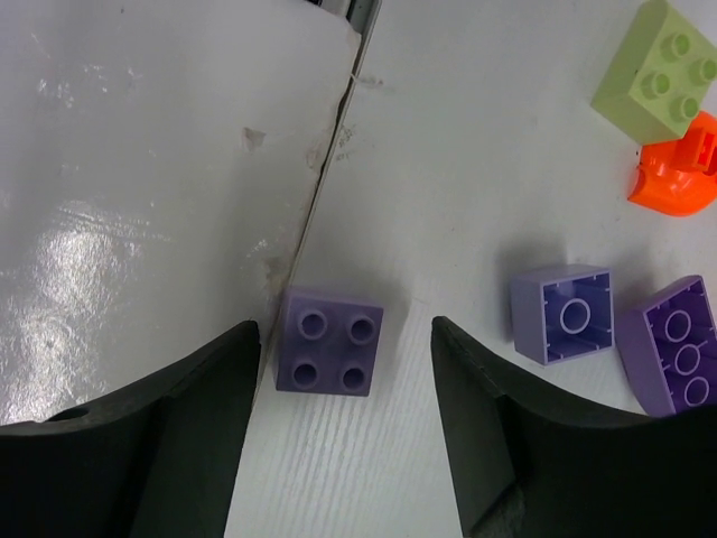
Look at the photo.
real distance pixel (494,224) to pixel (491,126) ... 3.8 centimeters
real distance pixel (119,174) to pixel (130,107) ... 2.1 centimeters
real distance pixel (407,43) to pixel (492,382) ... 12.4 centimeters
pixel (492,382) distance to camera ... 8.9 centimeters
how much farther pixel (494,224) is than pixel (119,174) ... 3.6 centimeters
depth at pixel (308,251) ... 15.6 centimeters
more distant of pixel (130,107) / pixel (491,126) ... Pixel (491,126)
